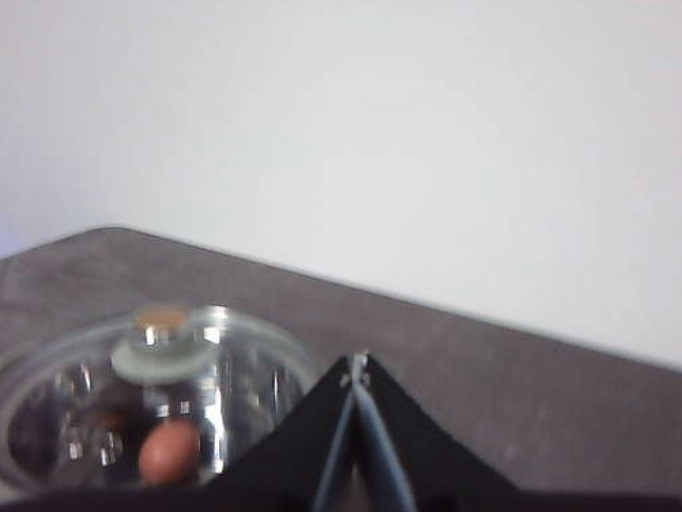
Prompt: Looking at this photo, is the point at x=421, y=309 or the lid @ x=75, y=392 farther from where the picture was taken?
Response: The point at x=421, y=309.

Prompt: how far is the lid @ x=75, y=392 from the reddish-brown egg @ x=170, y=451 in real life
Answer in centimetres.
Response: Around 10.7 cm.

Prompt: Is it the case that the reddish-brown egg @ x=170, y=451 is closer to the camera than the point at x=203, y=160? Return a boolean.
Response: True

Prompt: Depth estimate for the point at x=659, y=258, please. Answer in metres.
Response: Around 0.750 m.

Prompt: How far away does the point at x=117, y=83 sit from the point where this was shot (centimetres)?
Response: Around 105.3 cm.

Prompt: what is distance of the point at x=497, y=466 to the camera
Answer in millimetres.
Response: Around 590 mm.

